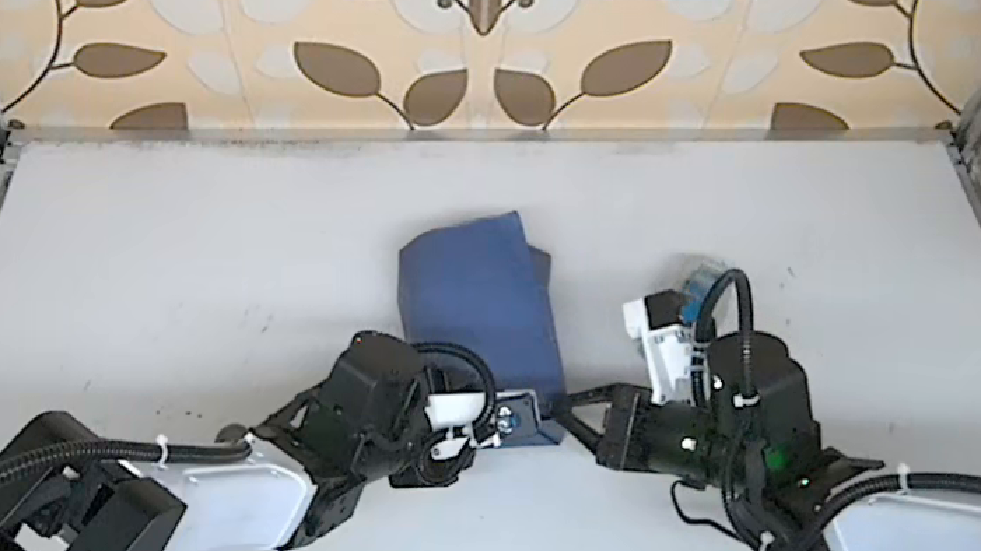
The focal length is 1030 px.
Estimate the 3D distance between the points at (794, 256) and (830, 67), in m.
0.24
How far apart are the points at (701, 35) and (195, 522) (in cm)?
83.2
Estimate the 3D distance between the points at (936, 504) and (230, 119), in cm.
89.3
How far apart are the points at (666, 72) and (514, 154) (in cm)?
19.9
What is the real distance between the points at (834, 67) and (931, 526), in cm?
73.7
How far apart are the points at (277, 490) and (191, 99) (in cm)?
69.9
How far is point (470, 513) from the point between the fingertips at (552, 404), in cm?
13.1
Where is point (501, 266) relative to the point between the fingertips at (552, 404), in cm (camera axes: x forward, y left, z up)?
13.1, 3.3, 11.6
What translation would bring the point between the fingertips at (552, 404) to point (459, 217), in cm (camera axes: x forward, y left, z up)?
16.6, 7.3, 16.5
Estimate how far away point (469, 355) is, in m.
0.81
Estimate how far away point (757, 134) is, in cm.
126.5
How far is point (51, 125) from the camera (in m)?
1.26
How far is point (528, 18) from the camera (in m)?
1.13
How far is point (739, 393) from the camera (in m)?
0.70
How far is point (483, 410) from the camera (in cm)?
79.3
